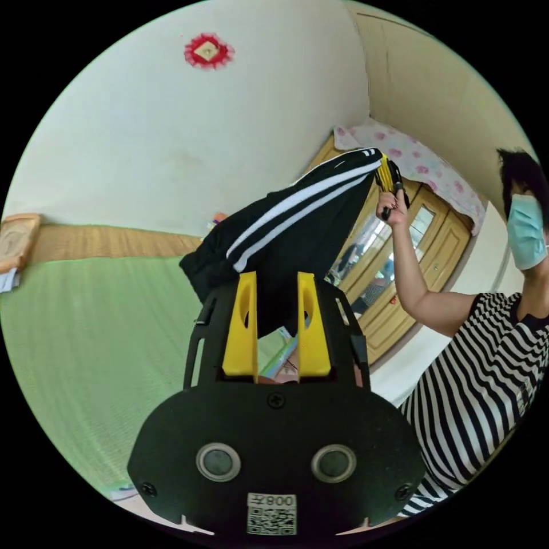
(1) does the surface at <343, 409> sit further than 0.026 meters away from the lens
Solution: Yes
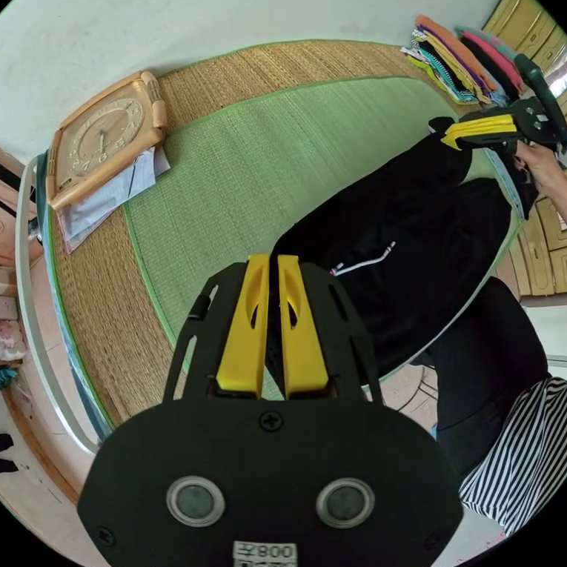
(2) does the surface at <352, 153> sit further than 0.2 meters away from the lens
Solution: Yes
